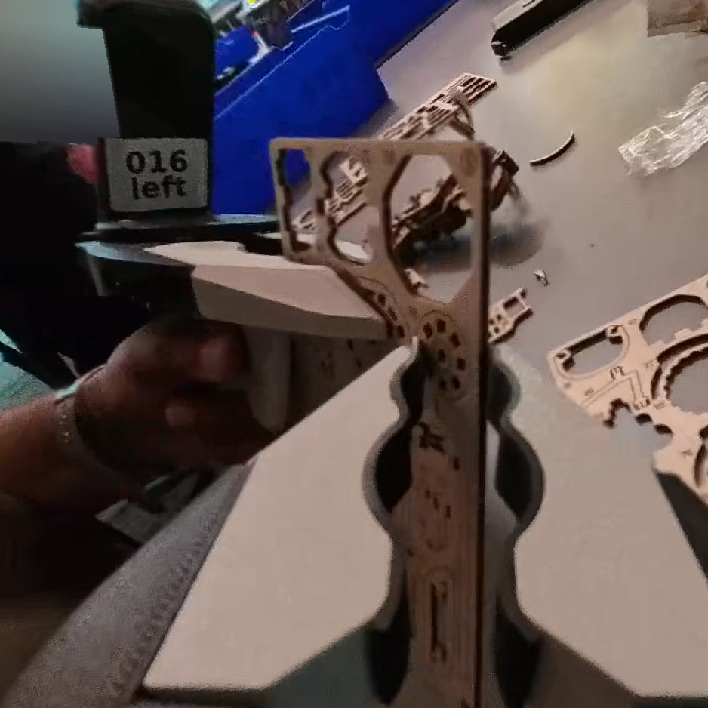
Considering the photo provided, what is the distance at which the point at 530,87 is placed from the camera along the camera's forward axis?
1.716 feet

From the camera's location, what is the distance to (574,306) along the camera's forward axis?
285 mm

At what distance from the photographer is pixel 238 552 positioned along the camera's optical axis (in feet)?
0.267

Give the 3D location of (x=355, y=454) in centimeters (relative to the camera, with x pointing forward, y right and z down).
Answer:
(9.7, 0.1, 1.6)

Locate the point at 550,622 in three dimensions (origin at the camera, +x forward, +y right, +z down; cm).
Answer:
(6.5, 2.3, 3.1)

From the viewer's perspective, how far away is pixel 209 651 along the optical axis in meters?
0.068

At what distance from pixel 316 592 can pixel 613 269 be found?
0.260 meters

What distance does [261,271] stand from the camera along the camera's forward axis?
182mm

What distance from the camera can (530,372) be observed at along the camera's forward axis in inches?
4.58

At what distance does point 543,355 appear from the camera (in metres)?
0.274

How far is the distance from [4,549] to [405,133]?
1.611ft

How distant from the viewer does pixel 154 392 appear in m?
0.254

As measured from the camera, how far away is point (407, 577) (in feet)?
0.576

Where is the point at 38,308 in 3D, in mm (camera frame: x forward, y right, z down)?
(1318, -590, -79)
